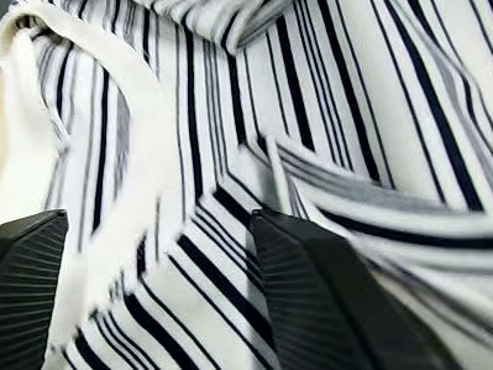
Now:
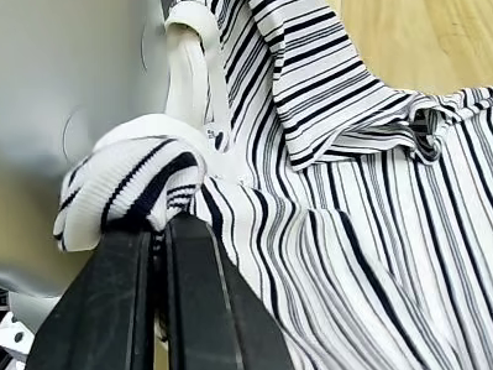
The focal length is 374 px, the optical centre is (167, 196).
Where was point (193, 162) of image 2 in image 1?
moved
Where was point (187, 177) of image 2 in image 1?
moved
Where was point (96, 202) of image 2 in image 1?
moved
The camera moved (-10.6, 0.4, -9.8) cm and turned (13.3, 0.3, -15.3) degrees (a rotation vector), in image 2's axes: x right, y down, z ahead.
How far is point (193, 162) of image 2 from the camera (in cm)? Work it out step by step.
Match in image 1: it moved, so can't triangulate
Depth ≈ 9.9 cm
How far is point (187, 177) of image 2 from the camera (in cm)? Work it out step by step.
Match in image 1: it moved, so can't triangulate
Depth ≈ 9.5 cm
